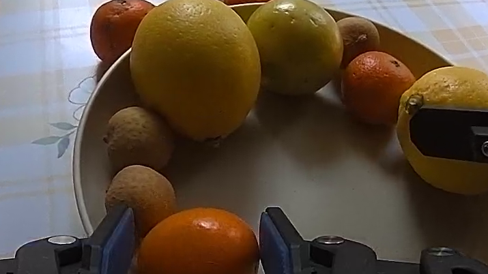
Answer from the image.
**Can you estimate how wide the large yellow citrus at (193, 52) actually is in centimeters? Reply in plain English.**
The width across the large yellow citrus at (193, 52) works out to 5.7 centimetres.

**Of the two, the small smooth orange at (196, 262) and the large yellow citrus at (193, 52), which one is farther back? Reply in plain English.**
Of the small smooth orange at (196, 262) and the large yellow citrus at (193, 52), the one with the larger depth is the large yellow citrus.

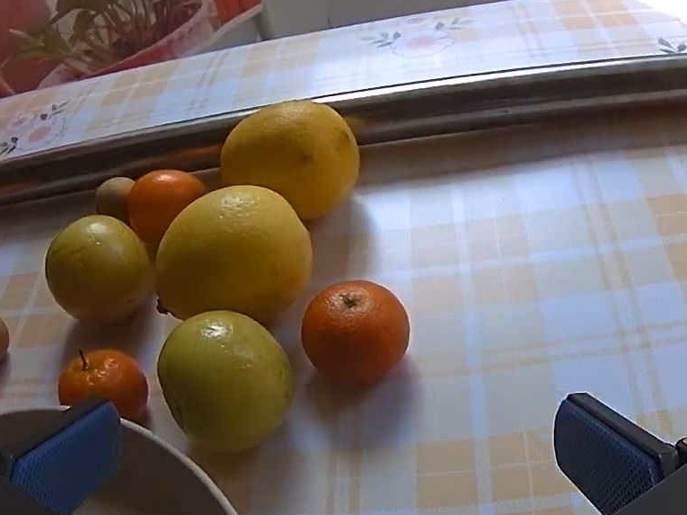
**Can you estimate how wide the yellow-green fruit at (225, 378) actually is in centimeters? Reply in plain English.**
The width across the yellow-green fruit at (225, 378) works out to 4.3 centimetres.

